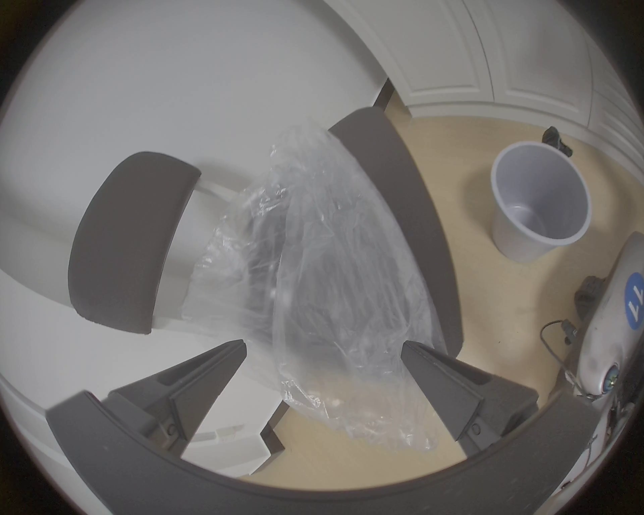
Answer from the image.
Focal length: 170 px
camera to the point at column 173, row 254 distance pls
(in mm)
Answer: 446 mm.
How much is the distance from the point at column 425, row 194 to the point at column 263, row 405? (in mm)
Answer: 918 mm.
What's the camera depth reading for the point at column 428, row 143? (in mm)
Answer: 579 mm.
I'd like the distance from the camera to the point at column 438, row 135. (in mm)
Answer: 551 mm.
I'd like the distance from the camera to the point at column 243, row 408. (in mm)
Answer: 529 mm.
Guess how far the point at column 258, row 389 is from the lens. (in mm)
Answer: 572 mm.
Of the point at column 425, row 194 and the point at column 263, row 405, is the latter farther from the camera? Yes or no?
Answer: Yes.
